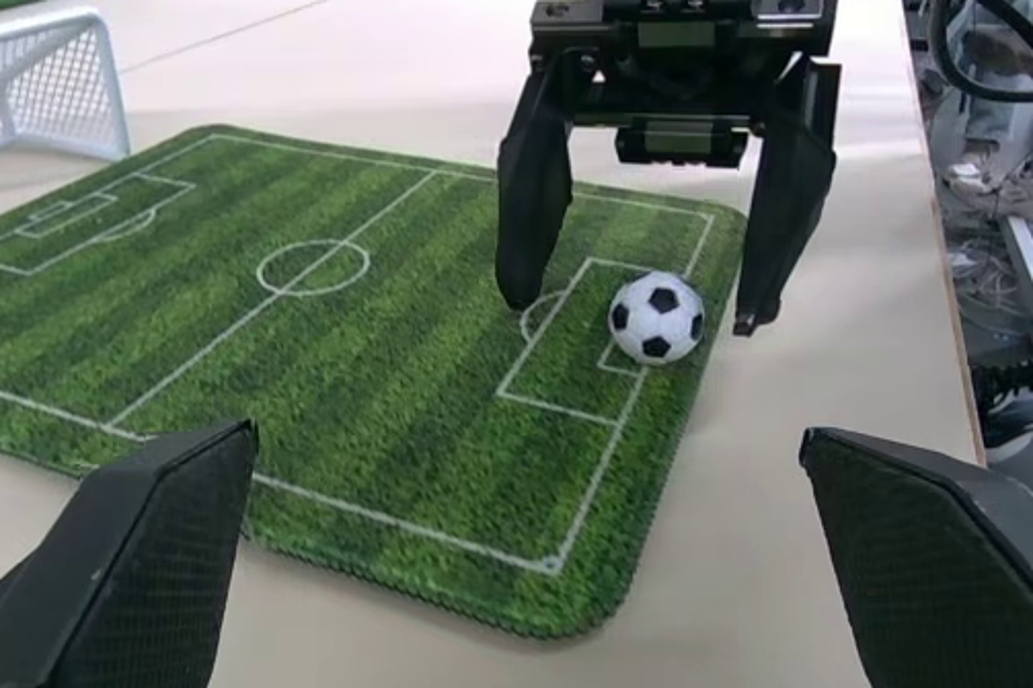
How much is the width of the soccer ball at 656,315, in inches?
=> For the soccer ball at 656,315, the width is 0.9 in.
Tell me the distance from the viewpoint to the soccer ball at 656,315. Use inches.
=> The camera sees the soccer ball at 656,315 at a depth of 7.5 in.
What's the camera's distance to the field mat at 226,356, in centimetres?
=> The field mat at 226,356 appears at a camera distance of 20.4 cm.
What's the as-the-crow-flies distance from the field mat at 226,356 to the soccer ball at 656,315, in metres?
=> Straight-line distance, the field mat at 226,356 to the soccer ball at 656,315: 0.106 m.
